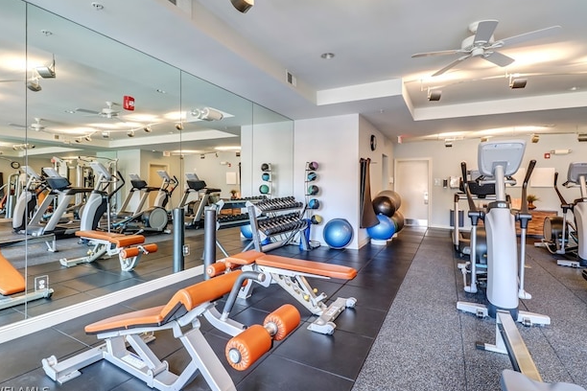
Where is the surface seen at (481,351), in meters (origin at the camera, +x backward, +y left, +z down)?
(-2.34, -1.45, 1.21)

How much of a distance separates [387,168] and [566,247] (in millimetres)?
4409

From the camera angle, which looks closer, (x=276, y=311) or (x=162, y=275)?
(x=276, y=311)

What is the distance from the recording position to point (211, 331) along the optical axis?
8.62ft

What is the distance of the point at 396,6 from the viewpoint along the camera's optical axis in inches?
112

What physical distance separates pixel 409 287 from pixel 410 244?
293 cm

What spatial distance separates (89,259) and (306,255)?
130 inches

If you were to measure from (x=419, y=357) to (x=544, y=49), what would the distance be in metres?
4.03

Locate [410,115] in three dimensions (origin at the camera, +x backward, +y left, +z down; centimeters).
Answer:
(-597, -230, -159)

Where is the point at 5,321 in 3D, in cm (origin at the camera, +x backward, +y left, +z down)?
(-254, 250, 109)

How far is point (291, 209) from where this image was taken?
5.71 meters

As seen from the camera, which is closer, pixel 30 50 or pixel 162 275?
pixel 30 50

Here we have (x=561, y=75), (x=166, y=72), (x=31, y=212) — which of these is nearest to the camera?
(x=31, y=212)

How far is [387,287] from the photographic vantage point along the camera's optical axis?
3790 mm

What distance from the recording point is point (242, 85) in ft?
14.1

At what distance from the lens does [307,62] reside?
409 cm

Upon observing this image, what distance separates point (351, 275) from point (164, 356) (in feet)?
5.19

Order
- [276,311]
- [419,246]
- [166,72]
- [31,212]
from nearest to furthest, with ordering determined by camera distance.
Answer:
[276,311] → [31,212] → [166,72] → [419,246]

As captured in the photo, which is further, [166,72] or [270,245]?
[270,245]

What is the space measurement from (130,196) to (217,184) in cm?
138

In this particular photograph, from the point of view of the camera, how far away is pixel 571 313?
3016 millimetres

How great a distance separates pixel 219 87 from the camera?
440 centimetres

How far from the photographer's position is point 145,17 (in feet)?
8.16
